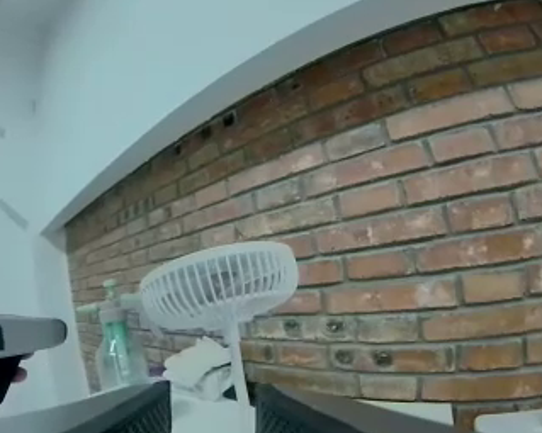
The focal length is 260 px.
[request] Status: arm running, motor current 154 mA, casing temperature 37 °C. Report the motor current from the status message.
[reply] 154 mA
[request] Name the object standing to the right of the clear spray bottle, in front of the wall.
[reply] A fan stands to the right of the bottle.
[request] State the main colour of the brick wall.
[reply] The brick wall is mostly reddish-brown.
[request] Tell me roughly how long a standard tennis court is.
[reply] A standard tennis court is about 23.8 metres long.
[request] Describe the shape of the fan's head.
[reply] The fan's head is round.
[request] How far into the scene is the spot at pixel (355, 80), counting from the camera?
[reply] 518 mm
